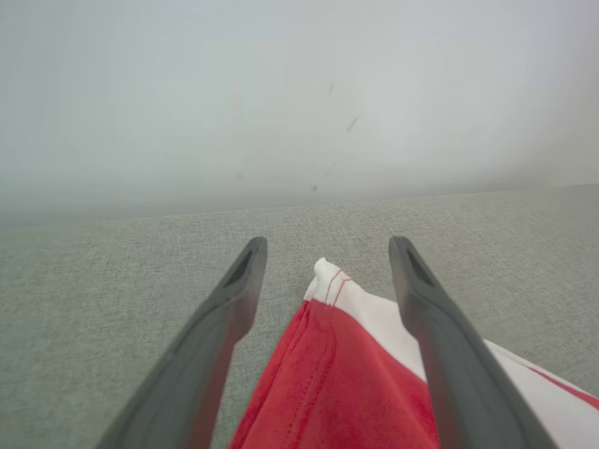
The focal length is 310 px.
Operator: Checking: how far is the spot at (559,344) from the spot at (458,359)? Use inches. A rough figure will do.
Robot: I get 7 inches.
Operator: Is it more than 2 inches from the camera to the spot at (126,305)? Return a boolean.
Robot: true
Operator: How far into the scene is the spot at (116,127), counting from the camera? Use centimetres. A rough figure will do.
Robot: 29 centimetres or so.
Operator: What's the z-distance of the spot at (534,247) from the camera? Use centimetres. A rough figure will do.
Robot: That's 24 centimetres.
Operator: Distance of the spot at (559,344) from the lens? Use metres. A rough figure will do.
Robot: It's about 0.17 metres away.
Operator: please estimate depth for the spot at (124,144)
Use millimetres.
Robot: The camera is 302 millimetres from the spot at (124,144).
